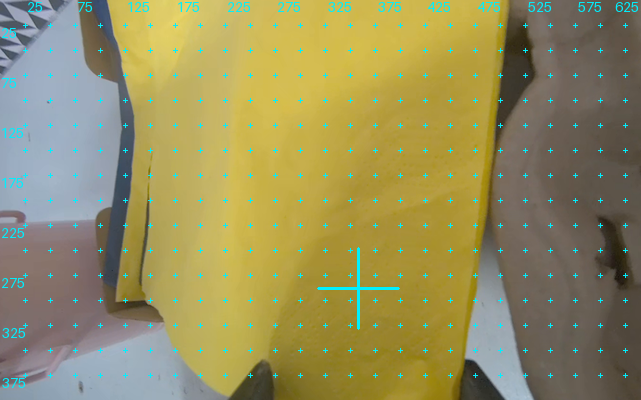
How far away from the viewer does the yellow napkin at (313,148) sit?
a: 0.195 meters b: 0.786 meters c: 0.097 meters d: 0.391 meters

c: 0.097 meters

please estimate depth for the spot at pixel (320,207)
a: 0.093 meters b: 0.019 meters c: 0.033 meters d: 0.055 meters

a: 0.093 meters

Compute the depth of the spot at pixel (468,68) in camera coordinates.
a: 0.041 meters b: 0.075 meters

b: 0.075 meters

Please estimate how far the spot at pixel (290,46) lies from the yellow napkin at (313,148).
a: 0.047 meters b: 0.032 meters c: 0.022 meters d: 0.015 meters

b: 0.032 meters

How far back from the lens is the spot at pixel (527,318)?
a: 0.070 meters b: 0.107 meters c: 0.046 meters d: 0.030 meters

a: 0.070 meters

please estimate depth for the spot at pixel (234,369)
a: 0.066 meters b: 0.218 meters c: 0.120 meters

c: 0.120 meters

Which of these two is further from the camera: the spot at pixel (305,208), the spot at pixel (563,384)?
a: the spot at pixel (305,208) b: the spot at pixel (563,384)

a: the spot at pixel (305,208)

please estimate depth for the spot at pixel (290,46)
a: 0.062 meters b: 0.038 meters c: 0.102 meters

c: 0.102 meters

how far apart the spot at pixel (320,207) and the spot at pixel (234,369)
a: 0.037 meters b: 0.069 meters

b: 0.069 meters

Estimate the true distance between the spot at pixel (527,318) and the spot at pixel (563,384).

0.015 meters

